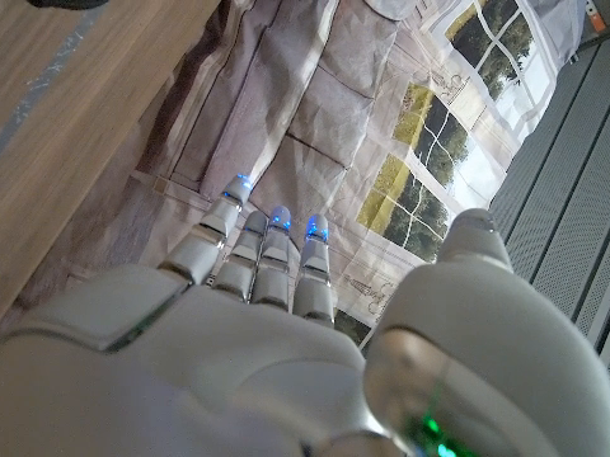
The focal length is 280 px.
Q: If I'm looking through this camera, how far away is point (418, 52)? Roughly is fine. Don't use digits.
A: Twenty-eight inches
Q: Guess how far point (249, 103) is from the lens. Roughly is fine. Don't use digits.
A: Twenty-two inches
Q: Give the range difference of point (469, 92) relative to point (94, 264). Roughly is fine. Don't use digits.
A: Eleven inches
Q: checking depth order, point (417, 238) or point (605, 113) nearer the camera?
A: Point (417, 238)
Q: Depth reading at point (61, 274)? Roughly is fine. Don't use digits.
A: Nineteen inches
Q: what is distance between point (61, 274) and point (418, 52)
Roughly is fine. Don't use digits.
A: Thirty-four inches
